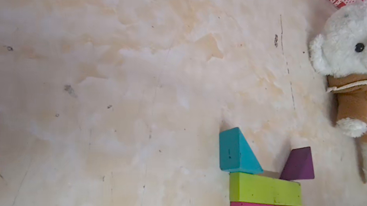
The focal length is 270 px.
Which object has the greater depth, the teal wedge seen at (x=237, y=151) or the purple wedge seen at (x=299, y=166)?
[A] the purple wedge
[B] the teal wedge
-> A
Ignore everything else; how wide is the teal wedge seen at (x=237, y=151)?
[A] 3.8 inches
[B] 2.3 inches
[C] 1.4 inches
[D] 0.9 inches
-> C
